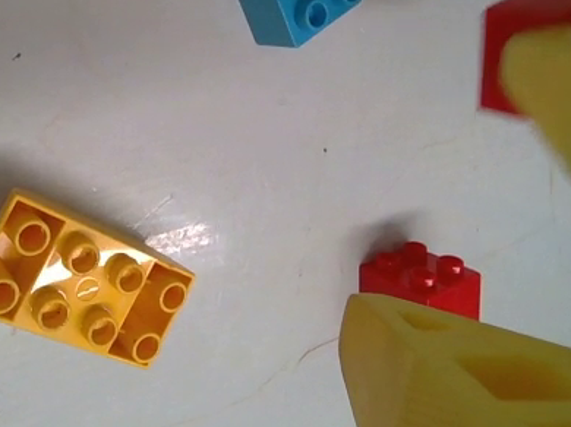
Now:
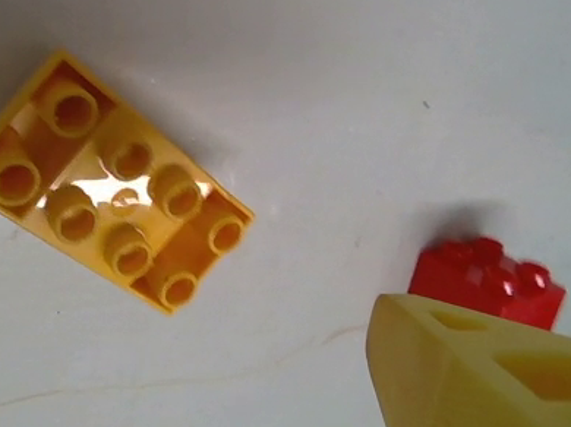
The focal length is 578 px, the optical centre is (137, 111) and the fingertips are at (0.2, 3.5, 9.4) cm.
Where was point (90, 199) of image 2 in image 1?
[60, 294]
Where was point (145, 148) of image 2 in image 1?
[92, 248]
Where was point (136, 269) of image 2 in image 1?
[109, 339]
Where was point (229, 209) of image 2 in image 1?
[172, 275]
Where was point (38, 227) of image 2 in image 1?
[26, 323]
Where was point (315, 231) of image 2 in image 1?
[260, 272]
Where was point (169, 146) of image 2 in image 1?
[110, 241]
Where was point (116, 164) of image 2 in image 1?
[73, 264]
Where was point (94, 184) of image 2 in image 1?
[61, 282]
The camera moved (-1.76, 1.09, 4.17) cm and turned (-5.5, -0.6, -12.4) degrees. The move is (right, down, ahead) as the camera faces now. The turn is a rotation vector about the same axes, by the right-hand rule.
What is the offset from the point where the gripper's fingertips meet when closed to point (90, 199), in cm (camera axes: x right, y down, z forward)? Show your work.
Same point in image 1: (60, 294)
Lens distortion: small
Without the rotation = (60, 294) rotated by (5.5, 0.6, 12.4) degrees = (37, 215)
Shift in x = 37 - 90 = -53 px
Pixels from centre = 37 - 137 = -100 px
Depth = (focal length · move right - pixels from centre · move ahead) / shift = (578 · (-1.76) - (-100) · 4.17) / (-53) = (-1017.28 - (-417)) / (-53) = -600.28 / (-53) = 11.3 cm
Right of the camera = (x - centre x) · depth / focal length = (90 - 137) · 11.3 / 578 = -0.9 cm
Down from the camera = (y - centre y) · depth / focal length = (199 - 111) · 11.3 / 578 = 1.7 cm
From the fingertips = (right, down, depth) - fingertips = (-0.9, 1.7, 11.3) - (0.2, 3.5, 9.4) = (-1.1, -1.8, 1.9) cm
Would the fingertips close on that exact spot? no
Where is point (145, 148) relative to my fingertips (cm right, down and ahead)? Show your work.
Same point in image 1: (92, 248)
Lens distortion: small
Without the rotation = (92, 248) rotated by (5.5, 0.6, 12.4) degrees = (77, 179)
Shift in x = 77 - 145 = -68 px
Pixels from centre = 77 - 137 = -60 px
Depth = (focal length · move right - pixels from centre · move ahead) / shift = (578 · (-1.76) - (-60) · 4.17) / (-68) = (-1017.28 - (-250.2)) / (-68) = -767.08 / (-68) = 11.3 cm
Right of the camera = (x - centre x) · depth / focal length = (145 - 137) · 11.3 / 578 = 0.2 cm
Down from the camera = (y - centre y) · depth / focal length = (148 - 111) · 11.3 / 578 = 0.7 cm
From the fingertips = (right, down, depth) - fingertips = (0.2, 0.7, 11.3) - (0.2, 3.5, 9.4) = (0.0, -2.8, 1.9) cm
Would the fingertips close on that exact spot? no
